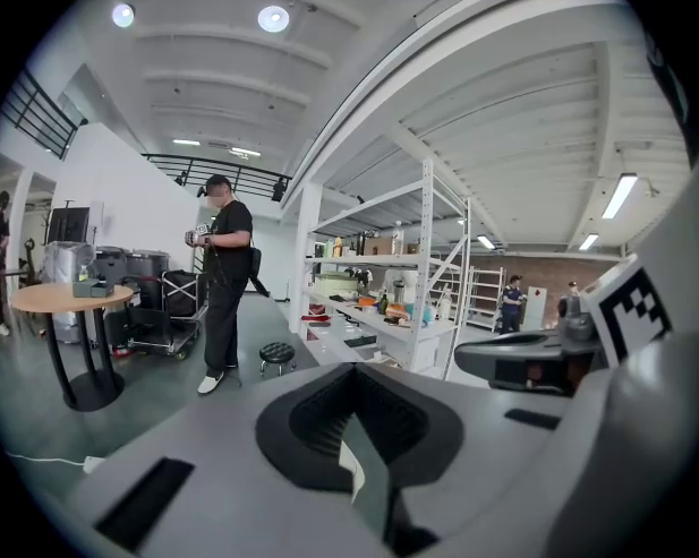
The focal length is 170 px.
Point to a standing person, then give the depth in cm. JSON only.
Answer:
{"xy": [224, 282], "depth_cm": 109.5}

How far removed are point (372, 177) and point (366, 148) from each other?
0.639 meters

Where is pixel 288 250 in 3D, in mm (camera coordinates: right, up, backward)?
(-1983, 918, -5341)

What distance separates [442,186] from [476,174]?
5.708 ft

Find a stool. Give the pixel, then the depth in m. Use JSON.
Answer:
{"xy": [276, 352], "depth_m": 1.422}

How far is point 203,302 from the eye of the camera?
224.2cm

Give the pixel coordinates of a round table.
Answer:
(71, 299)

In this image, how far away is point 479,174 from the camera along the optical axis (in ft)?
5.799

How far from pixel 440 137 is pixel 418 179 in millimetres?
919

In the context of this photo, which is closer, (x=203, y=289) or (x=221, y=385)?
(x=221, y=385)

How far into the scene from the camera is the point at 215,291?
1074mm

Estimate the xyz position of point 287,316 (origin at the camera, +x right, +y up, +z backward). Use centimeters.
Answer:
(-134.0, -80.9, -353.5)

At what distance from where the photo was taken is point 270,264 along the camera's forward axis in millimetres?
5096

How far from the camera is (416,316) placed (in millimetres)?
825

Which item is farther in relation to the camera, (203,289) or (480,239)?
(480,239)

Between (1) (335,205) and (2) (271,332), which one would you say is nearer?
(2) (271,332)

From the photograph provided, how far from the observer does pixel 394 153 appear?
179.0 cm

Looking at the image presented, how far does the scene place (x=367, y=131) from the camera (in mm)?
1263

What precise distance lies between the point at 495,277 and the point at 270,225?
7064 millimetres

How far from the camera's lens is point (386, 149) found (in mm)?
1760
